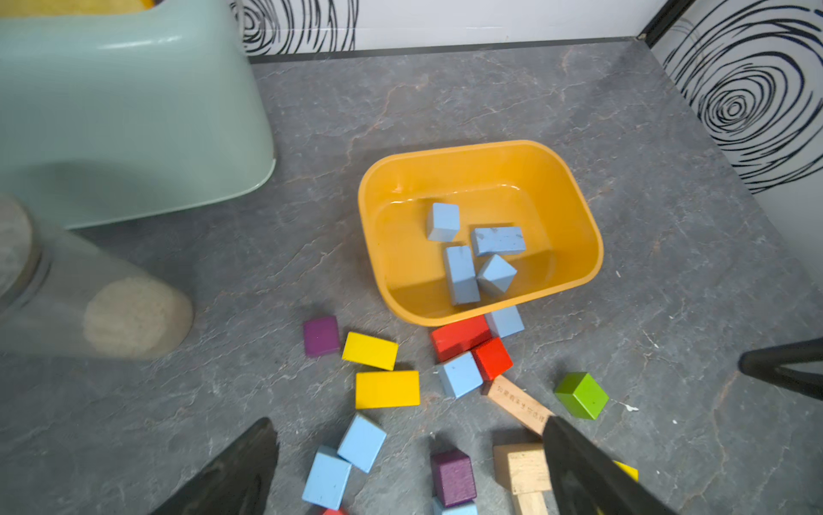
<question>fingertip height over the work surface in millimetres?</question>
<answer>Around 196 mm</answer>
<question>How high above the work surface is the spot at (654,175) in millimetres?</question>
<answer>Around 0 mm</answer>
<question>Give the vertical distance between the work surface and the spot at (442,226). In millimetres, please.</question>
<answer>Around 34 mm</answer>
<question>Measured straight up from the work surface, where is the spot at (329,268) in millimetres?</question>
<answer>Around 0 mm</answer>
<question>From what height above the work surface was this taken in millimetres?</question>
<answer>Around 301 mm</answer>
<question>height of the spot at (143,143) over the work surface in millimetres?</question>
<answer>Around 99 mm</answer>
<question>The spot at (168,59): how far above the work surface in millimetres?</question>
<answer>Around 150 mm</answer>
